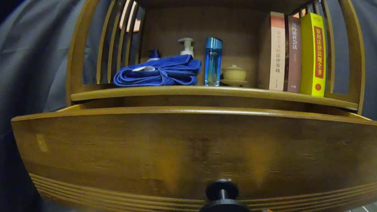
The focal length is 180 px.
<question>Report the depth value at the blue bottle at x=213, y=60.
1. 555mm 2. 875mm</question>
<answer>1</answer>
<question>Let me know the depth of the pump bottle at x=187, y=46.
1. 585mm 2. 1904mm 3. 1055mm 4. 324mm</question>
<answer>1</answer>
<question>Could you check which is nearer to the camera, pixel x=137, y=31 or pixel x=309, y=96?
1. pixel x=137, y=31 2. pixel x=309, y=96</question>
<answer>2</answer>
<question>Which one is more distant from the lens: the small lidded cup at x=234, y=75 or the folded blue towel at x=159, y=73?
1. the folded blue towel 2. the small lidded cup</question>
<answer>2</answer>
<question>The small lidded cup at x=234, y=75 from the pump bottle at x=187, y=46, distance?
1. 896mm 2. 197mm 3. 1913mm 4. 420mm</question>
<answer>2</answer>
